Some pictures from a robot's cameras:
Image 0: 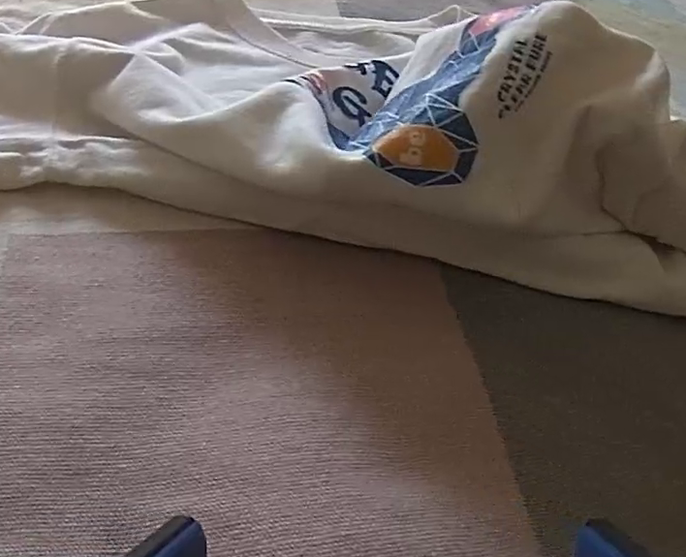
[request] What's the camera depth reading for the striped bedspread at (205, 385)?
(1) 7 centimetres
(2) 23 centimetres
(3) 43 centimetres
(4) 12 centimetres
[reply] (2)
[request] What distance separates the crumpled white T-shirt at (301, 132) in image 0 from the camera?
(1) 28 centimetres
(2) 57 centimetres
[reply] (1)
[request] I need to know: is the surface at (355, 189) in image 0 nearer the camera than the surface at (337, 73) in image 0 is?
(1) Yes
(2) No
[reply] (1)
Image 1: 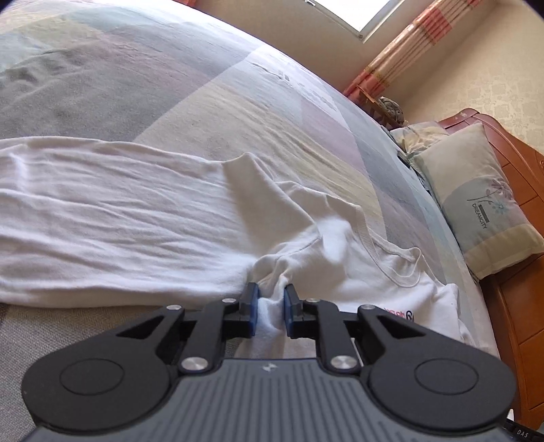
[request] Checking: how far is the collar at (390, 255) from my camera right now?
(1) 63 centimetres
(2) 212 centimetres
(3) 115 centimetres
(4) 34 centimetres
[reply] (4)
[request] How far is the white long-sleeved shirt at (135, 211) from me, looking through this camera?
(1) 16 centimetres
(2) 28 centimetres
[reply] (1)
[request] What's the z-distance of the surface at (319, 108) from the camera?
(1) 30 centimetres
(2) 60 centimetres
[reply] (2)
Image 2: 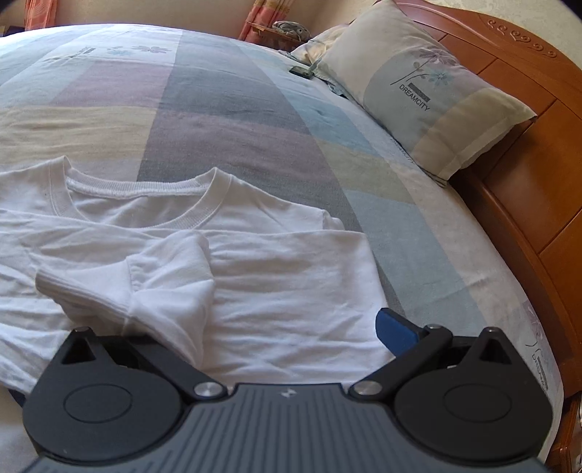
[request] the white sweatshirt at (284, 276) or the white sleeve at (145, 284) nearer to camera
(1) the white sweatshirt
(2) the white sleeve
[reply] (2)
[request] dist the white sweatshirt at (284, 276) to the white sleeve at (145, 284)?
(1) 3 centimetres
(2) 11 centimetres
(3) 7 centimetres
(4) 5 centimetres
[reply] (2)
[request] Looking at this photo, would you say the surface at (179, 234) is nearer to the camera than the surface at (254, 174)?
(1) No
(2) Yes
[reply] (2)
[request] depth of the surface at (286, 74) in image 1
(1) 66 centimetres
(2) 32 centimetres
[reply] (1)
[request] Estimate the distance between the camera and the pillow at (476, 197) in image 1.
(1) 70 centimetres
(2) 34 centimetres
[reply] (1)
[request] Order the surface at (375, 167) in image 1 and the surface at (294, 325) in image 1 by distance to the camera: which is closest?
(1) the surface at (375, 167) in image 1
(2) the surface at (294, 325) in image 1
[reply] (2)
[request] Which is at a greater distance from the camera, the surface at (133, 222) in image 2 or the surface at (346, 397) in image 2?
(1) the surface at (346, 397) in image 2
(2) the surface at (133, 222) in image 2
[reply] (2)
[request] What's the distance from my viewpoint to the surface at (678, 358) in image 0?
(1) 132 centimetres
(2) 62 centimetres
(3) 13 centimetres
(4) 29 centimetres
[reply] (4)
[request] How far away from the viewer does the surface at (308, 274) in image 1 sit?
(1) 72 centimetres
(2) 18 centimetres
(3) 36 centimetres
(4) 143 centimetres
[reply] (2)
